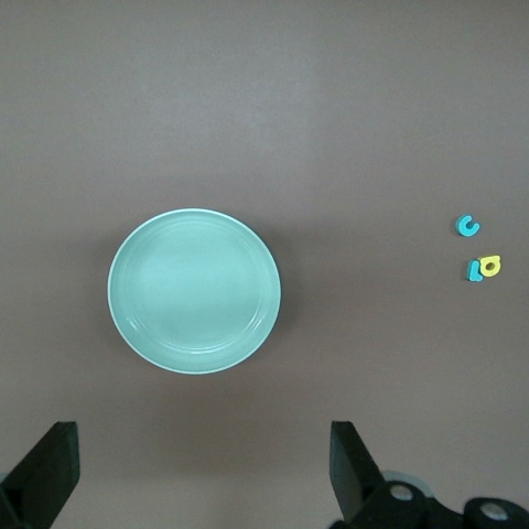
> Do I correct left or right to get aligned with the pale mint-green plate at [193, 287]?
left
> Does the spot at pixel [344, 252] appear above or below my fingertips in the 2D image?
above
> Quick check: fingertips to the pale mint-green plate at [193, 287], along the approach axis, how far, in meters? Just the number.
0.348
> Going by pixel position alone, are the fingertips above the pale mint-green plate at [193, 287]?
no
